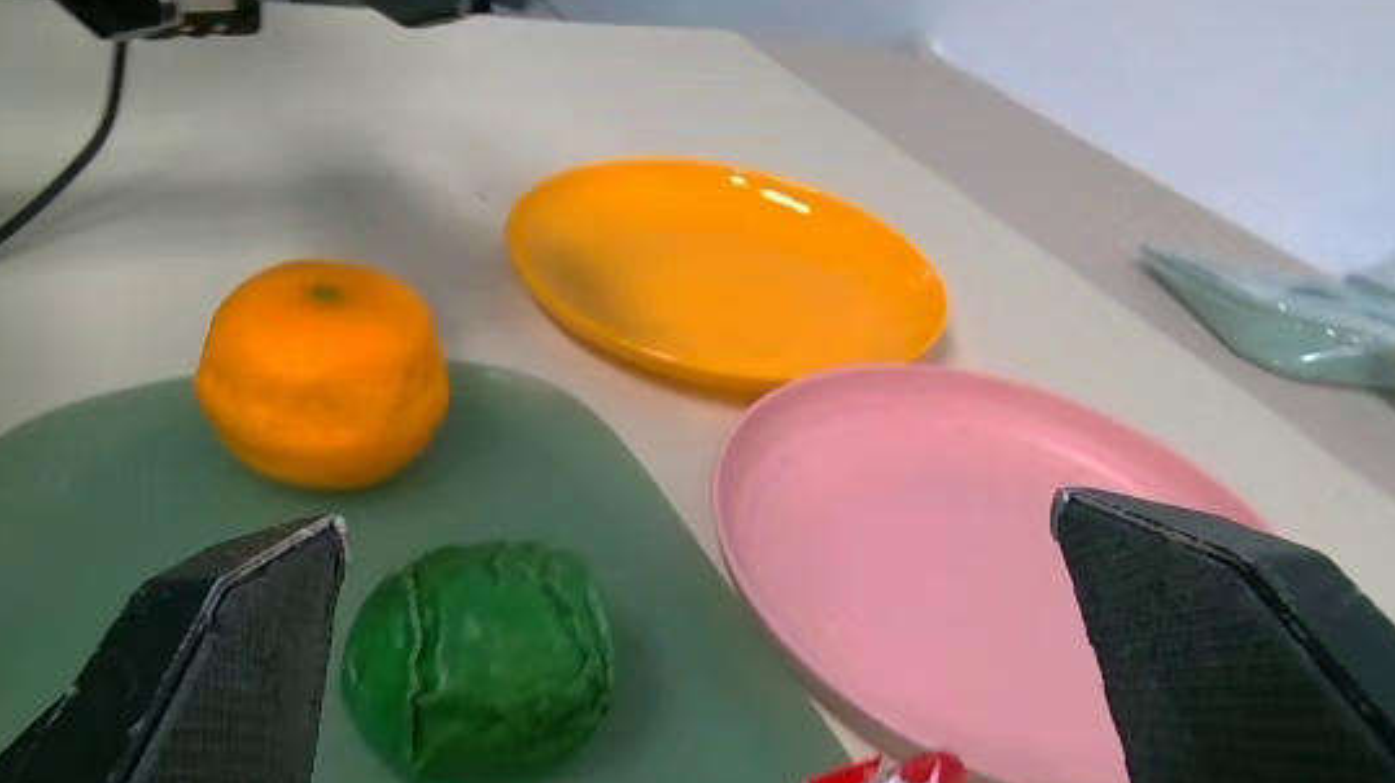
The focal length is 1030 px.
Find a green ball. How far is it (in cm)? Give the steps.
Location: (478, 652)
Edges: (342, 678), (610, 650)
Apparent size = sqrt((610 - 342)^2 + (678 - 650)^2) = 269 px
Real size ≈ 6.0 cm
Distance = focal length * real size / apparent size = 1030 * 6.0 / 269 = 23.0 cm
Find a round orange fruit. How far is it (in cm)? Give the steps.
Location: (322, 366)
Edges: (198, 375), (447, 375)
Apparent size = 447 - 198 = 249 px
Real size ≈ 7.1 cm
Distance = focal length * real size / apparent size = 1030 * 7.1 / 249 = 29.4 cm
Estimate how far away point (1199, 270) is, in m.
0.573
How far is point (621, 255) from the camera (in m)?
0.478
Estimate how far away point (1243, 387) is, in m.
0.494
